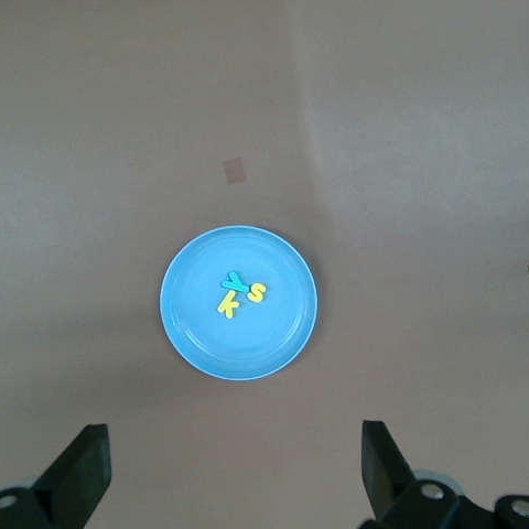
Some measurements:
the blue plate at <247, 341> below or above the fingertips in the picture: Above.
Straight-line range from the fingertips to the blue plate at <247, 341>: 39.7 cm.
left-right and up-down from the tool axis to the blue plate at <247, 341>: Left by 1.3 cm / down by 6.6 cm.
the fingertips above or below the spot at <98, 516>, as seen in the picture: Above.
